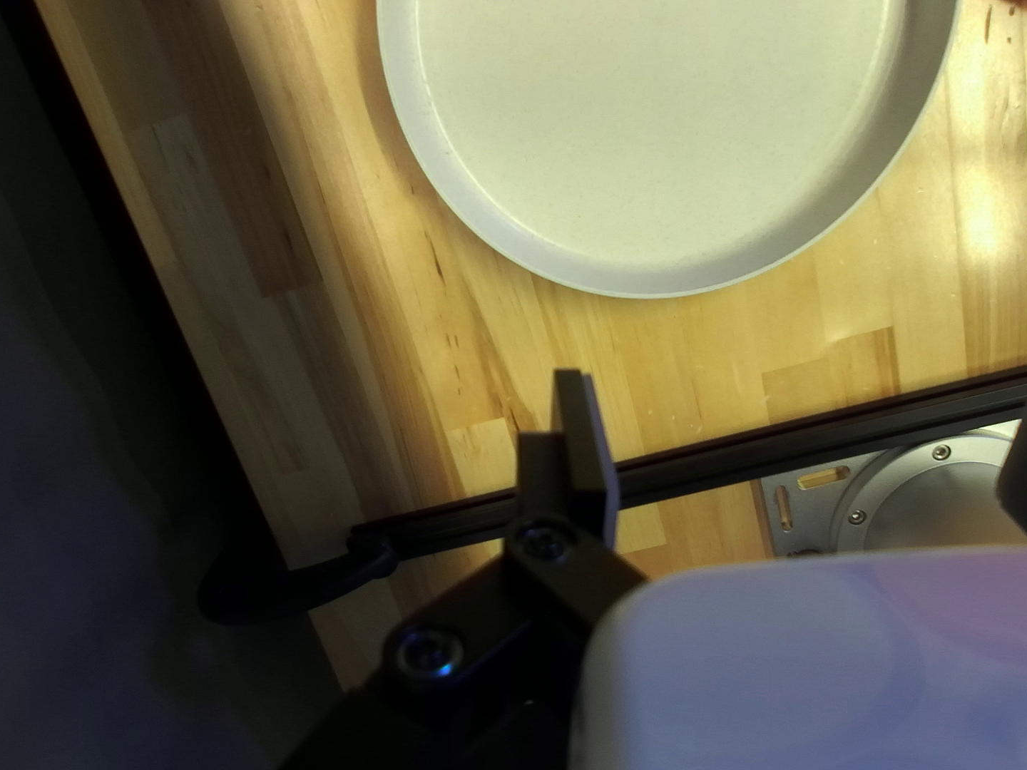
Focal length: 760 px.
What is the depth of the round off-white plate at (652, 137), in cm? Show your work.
Physical size ≈ 22.4 cm
Edges: (412, 148), (901, 148)
Apparent size = 901 - 412 = 489 px
Distance = focal length · physical size / apparent size = 760 · 22.4 / 489 = 34.8 cm
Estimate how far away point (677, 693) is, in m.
0.067
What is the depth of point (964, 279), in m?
0.384
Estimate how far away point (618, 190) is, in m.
0.370
